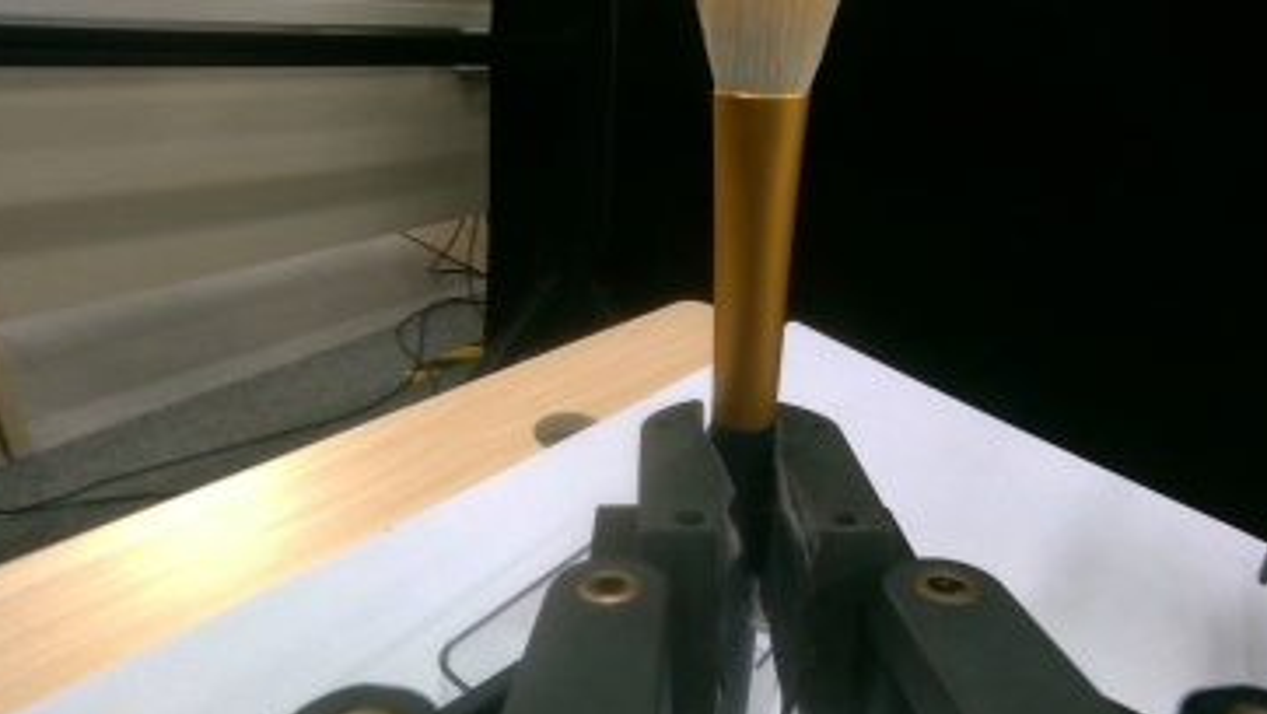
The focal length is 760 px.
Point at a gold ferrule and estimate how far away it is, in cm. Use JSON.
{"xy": [757, 117], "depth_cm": 7.7}
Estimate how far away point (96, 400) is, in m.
1.407
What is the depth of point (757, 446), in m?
0.097
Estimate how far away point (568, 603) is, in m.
0.067
